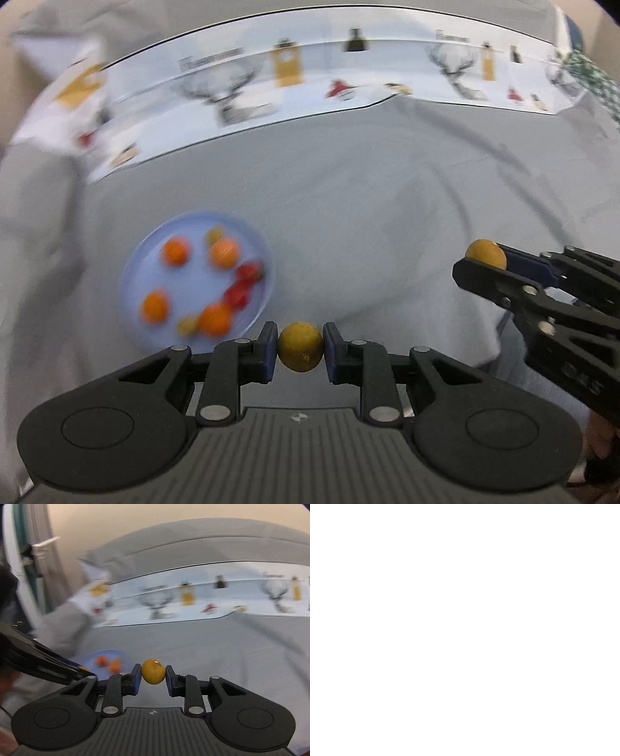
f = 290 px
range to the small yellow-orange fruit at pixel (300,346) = 124mm
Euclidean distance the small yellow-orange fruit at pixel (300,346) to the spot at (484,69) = 882mm
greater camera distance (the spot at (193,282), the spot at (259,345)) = the spot at (193,282)
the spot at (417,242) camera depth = 356mm
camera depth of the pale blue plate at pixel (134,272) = 320mm
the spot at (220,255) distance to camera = 323mm
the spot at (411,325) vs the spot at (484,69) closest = the spot at (411,325)
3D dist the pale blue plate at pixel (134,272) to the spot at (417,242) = 367mm
